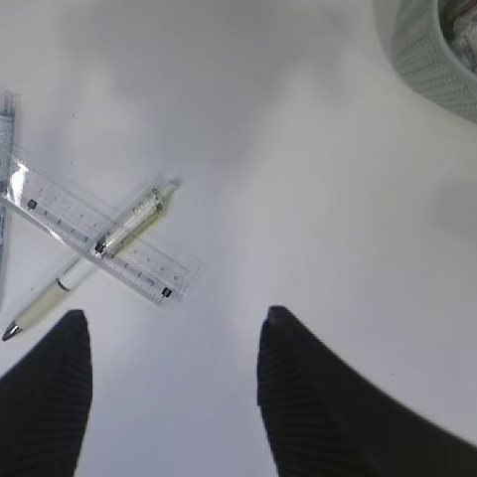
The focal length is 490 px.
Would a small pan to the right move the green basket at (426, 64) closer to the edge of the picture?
no
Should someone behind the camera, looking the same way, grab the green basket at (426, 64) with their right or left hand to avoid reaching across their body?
right
